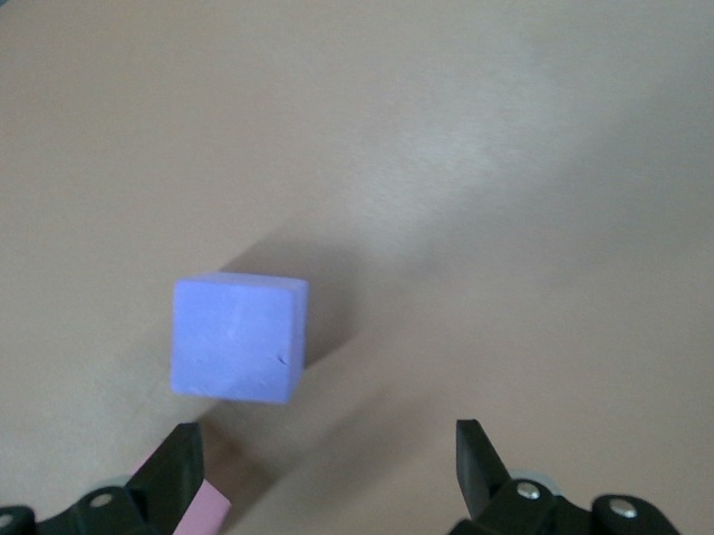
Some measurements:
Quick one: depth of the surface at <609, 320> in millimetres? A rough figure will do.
Roughly 267mm from the viewpoint.
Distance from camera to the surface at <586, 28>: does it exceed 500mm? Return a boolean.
false
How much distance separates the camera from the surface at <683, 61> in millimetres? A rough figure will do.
Its depth is about 255mm.
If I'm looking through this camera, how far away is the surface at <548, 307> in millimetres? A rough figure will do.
Its depth is about 268mm.
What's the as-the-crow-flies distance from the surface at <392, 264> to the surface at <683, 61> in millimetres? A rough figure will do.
Approximately 211mm.
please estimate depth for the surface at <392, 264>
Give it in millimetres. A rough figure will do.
That's 268mm.
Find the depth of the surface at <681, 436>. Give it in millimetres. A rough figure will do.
It's 271mm away.
